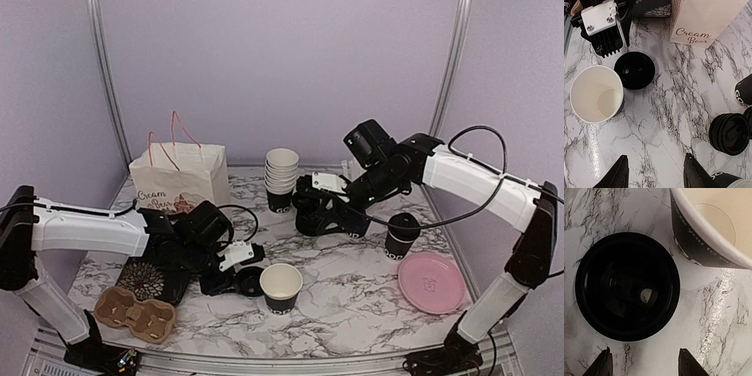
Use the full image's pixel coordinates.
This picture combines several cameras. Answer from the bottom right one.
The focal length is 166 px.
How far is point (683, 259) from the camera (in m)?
0.151
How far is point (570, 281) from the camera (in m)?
0.160
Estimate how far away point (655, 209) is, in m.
0.156
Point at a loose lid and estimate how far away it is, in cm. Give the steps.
Position in the image: (627, 286)
Opposite edges: (627, 232), (627, 341)
Apparent size = 341 - 232 = 109 px
Real size ≈ 9.0 cm
Depth = focal length * real size / apparent size = 166 * 9.0 / 109 = 13.7 cm
